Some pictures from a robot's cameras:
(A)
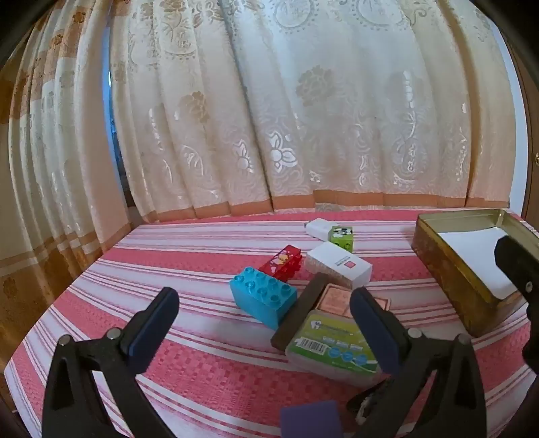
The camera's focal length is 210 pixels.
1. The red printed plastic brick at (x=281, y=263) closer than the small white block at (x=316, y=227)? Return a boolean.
true
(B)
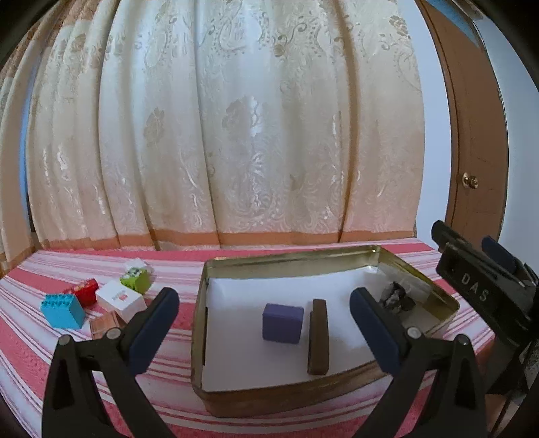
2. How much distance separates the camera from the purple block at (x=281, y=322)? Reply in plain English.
Roughly 0.183 meters from the viewpoint.
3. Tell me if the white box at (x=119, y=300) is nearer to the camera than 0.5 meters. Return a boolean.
true
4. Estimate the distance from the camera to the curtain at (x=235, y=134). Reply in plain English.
It's 0.352 meters away.
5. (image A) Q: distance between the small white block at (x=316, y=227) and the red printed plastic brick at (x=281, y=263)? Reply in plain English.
I'd say 0.120 meters.
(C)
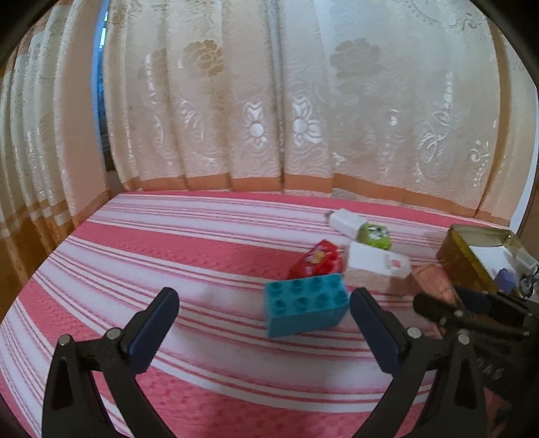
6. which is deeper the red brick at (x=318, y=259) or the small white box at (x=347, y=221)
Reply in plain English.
The small white box.
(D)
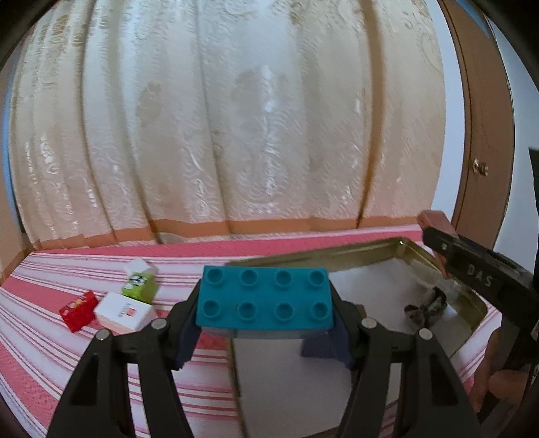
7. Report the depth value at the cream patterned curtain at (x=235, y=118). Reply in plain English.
Approximately 0.292 meters.
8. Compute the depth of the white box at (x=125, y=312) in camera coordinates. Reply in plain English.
0.182 meters, roughly.
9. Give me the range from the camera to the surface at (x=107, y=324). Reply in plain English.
Roughly 0.175 meters.
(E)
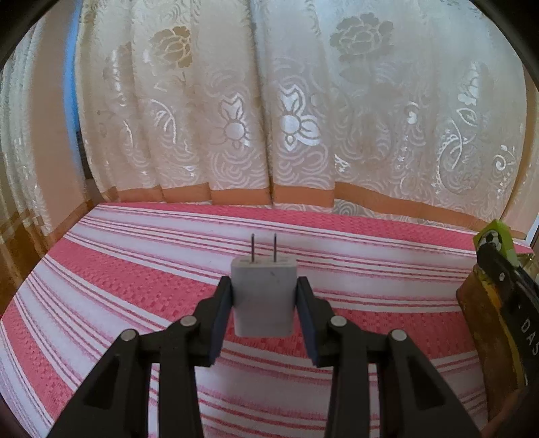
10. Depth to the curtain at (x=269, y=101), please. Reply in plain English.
Maybe 0.208 meters.
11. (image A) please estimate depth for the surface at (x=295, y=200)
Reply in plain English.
Its depth is about 0.419 meters.
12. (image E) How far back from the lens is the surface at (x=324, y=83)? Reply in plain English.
Looks like 0.182 meters.
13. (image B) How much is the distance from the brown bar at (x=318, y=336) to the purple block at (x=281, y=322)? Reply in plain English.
My estimate is 0.039 meters.
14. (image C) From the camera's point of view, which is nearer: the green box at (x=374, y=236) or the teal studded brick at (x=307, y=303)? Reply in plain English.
The teal studded brick is closest.
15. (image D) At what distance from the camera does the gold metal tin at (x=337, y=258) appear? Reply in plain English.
Looks like 0.273 meters.
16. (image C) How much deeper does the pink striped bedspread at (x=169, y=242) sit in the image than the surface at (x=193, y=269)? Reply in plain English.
My estimate is 0.039 meters.
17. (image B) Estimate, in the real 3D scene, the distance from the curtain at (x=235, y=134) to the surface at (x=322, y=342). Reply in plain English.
0.354 meters
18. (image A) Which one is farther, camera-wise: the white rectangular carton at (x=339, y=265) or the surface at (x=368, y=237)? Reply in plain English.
That would be the surface at (x=368, y=237).
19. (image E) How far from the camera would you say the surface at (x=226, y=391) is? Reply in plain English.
Roughly 0.112 meters from the viewpoint.
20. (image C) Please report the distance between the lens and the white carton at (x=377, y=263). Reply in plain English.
It's 0.186 meters away.
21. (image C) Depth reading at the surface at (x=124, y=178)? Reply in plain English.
Somewhere near 0.398 meters.
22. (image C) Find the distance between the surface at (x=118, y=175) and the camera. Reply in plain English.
Roughly 0.391 meters.
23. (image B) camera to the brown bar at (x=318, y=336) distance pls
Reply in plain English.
Roughly 0.172 meters from the viewpoint.
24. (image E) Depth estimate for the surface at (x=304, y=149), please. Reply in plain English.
It's roughly 0.238 meters from the lens.
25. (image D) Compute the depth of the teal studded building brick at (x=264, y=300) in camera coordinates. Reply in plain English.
0.086 meters.
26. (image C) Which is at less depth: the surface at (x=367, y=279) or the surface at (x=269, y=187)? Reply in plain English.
The surface at (x=367, y=279) is the nearer one.
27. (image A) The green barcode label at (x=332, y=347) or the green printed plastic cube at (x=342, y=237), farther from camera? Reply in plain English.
The green printed plastic cube is more distant.
